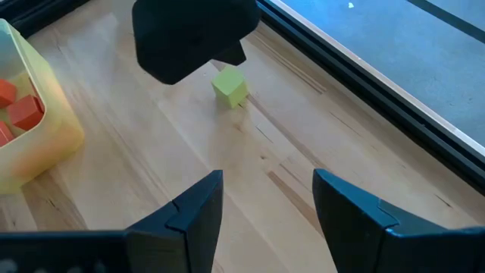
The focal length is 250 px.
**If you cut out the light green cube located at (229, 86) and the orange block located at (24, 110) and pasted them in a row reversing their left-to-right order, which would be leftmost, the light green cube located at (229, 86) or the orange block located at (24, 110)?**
the light green cube

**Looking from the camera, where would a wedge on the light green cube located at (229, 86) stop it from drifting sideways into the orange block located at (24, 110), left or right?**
left

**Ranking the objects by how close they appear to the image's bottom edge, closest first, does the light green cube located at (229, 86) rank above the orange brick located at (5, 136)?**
no

